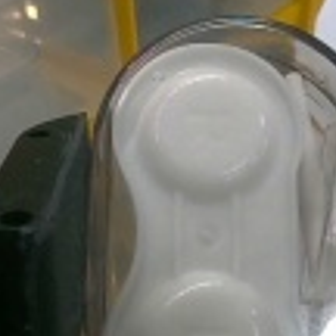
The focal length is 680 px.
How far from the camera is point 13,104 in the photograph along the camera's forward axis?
0.254 m

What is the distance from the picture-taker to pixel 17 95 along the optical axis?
253mm

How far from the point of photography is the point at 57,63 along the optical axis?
0.262m

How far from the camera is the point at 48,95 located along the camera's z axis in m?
0.265
